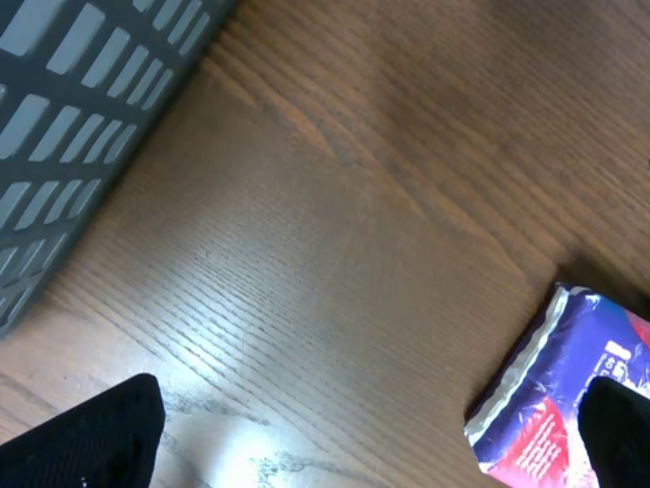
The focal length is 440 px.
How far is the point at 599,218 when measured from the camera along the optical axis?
0.982 feet

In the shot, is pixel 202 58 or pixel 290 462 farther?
pixel 290 462

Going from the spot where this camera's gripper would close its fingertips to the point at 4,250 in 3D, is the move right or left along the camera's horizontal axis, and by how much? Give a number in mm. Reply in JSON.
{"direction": "left", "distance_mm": 150}

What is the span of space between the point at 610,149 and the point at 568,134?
0.110ft

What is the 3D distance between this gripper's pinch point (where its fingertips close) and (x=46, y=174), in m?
0.176

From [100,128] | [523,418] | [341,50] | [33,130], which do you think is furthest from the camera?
[341,50]

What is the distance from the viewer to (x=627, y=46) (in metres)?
0.288

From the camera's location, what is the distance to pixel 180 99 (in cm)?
29.7

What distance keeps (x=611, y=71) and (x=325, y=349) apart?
28.1cm

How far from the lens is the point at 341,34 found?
29.2cm

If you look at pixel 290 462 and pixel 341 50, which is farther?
pixel 290 462

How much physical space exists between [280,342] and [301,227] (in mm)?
82

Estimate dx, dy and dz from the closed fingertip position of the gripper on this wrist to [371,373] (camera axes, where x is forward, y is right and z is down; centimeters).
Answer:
(21.7, 2.5, 5.8)

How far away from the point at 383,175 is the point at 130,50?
0.165 m

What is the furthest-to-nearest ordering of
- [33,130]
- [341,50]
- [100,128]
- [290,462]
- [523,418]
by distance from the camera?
[290,462]
[341,50]
[523,418]
[100,128]
[33,130]

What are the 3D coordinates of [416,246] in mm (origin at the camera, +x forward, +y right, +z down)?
(303, 64, 2)

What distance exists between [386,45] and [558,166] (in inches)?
5.76

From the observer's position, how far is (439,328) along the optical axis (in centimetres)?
30.8

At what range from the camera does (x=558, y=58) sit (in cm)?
29.0

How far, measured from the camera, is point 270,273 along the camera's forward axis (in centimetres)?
30.7

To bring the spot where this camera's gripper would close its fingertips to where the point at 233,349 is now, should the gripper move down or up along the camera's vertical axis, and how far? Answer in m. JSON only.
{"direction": "down", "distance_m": 0.039}

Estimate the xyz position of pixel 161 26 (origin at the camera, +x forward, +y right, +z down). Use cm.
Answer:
(20.5, -7.3, -9.8)

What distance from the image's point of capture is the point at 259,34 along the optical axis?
0.293 meters

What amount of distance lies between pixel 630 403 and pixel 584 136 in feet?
0.907

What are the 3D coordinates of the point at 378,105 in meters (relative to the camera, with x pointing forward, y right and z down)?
(0.295, 0.037, -0.094)

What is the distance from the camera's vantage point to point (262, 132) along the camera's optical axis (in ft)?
0.980
